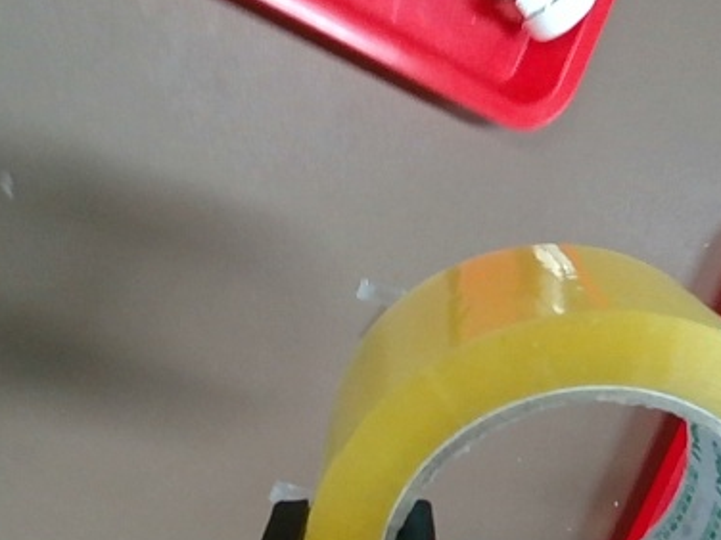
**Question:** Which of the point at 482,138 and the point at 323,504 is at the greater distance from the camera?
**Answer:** The point at 482,138.

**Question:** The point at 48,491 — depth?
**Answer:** 0.386 m.

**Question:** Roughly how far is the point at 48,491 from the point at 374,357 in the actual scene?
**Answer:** 0.297 m.

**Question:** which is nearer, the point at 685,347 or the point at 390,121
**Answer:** The point at 685,347.

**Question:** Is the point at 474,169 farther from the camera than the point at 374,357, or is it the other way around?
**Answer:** The point at 474,169.

